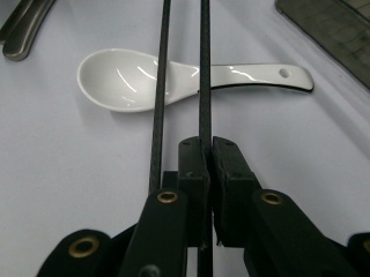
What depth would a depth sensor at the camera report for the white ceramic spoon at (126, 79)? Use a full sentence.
The estimated depth of the white ceramic spoon at (126, 79) from the camera is 14.9cm.

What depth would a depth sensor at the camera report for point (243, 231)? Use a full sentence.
The estimated depth of point (243, 231) from the camera is 7.3cm.

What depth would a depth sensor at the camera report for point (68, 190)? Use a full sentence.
The estimated depth of point (68, 190) from the camera is 13.2cm.

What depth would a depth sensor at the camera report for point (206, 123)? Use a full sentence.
The estimated depth of point (206, 123) from the camera is 11.4cm.

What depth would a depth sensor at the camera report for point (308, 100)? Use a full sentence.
The estimated depth of point (308, 100) from the camera is 14.7cm.

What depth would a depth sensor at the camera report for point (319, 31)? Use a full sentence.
The estimated depth of point (319, 31) from the camera is 15.7cm.

